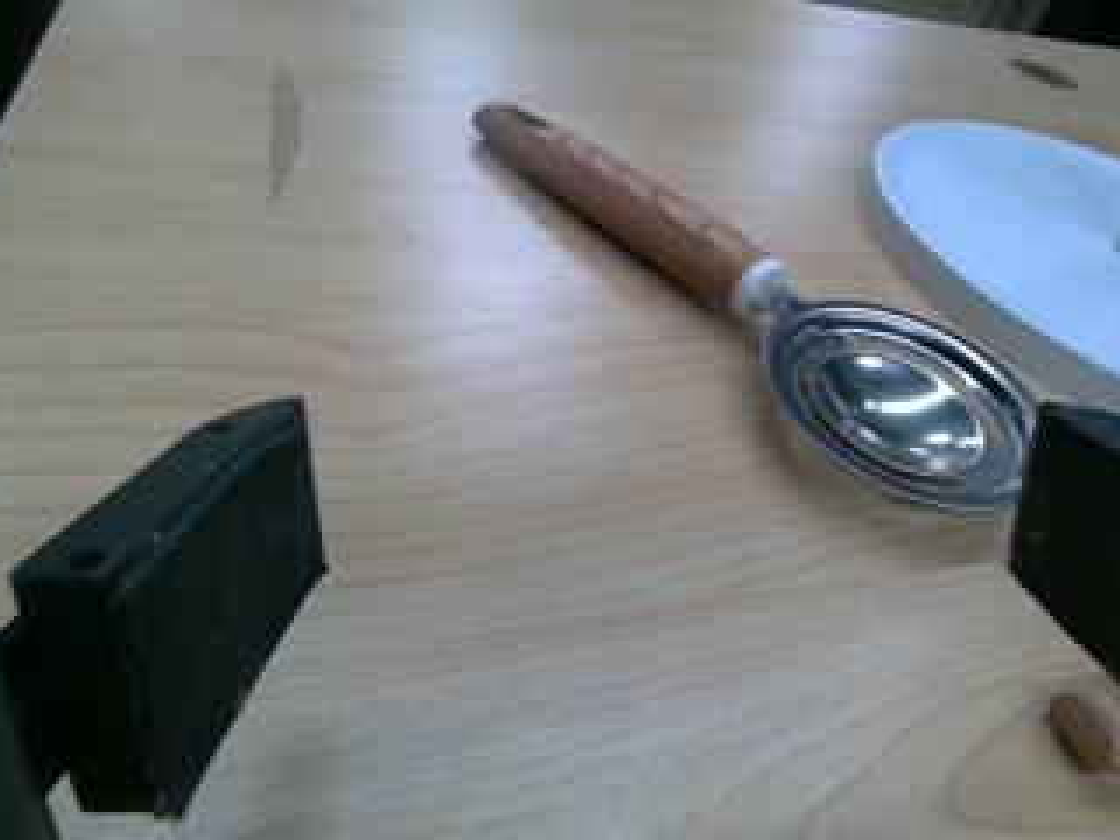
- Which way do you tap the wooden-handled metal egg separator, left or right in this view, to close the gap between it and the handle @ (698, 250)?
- Left.
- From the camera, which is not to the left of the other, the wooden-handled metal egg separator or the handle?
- The wooden-handled metal egg separator.
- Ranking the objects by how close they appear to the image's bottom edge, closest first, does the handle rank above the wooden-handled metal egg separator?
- No.
